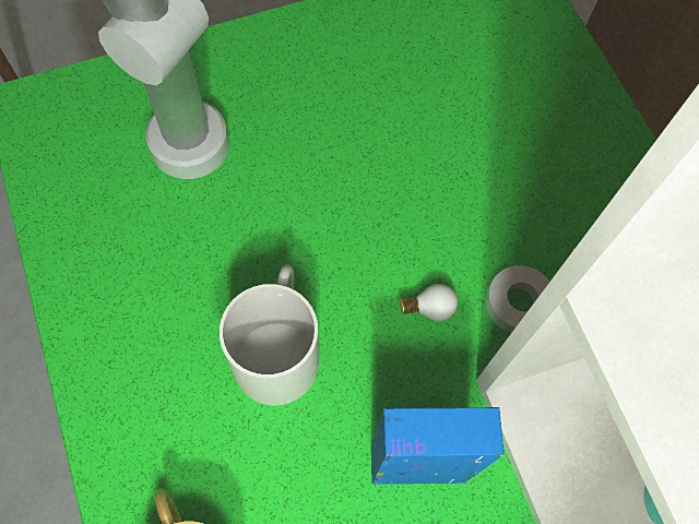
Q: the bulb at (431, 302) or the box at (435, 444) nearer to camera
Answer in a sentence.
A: Of the bulb at (431, 302) and the box at (435, 444), nearest the camera position is the box.
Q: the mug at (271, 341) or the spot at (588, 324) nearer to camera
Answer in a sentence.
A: Of the mug at (271, 341) and the spot at (588, 324), nearest the camera position is the spot at (588, 324).
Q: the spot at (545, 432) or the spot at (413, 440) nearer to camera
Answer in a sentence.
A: Of the spot at (545, 432) and the spot at (413, 440), nearest the camera position is the spot at (413, 440).
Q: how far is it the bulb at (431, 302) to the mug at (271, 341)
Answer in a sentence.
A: As the crow flies, the bulb at (431, 302) to the mug at (271, 341) is 16.5 centimetres.
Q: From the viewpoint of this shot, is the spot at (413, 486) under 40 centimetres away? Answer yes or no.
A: No.
